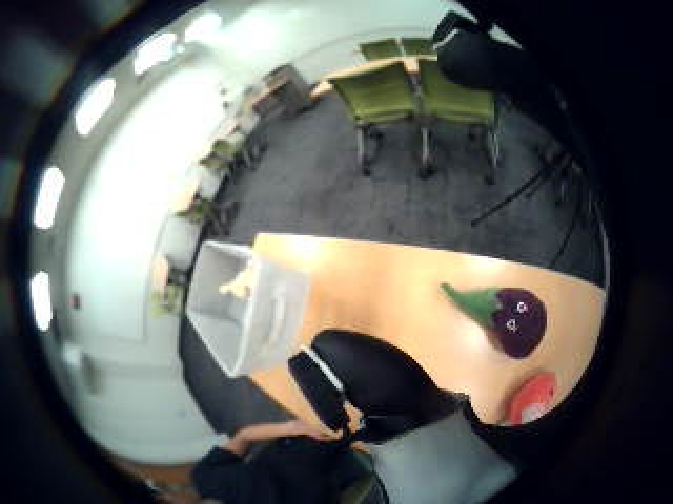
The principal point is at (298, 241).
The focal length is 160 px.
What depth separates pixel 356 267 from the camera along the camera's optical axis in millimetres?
351

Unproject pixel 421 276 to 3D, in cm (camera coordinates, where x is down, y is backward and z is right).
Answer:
(6.9, -26.7, 24.0)

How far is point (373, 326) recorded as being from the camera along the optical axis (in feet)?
0.947

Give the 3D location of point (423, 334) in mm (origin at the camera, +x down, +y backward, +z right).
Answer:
(177, -229, 234)

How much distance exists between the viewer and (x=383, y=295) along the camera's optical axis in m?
0.299

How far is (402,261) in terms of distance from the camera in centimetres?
29.9

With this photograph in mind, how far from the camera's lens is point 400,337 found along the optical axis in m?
0.252

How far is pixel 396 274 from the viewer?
0.978ft

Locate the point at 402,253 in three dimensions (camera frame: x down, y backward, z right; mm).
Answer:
(25, -304, 216)

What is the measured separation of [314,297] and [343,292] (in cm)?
7.4

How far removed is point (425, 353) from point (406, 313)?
0.091 metres

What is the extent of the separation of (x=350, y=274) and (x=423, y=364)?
9.75 inches

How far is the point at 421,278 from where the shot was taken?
0.875 ft

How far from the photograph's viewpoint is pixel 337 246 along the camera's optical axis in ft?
1.294

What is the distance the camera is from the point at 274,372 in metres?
0.367
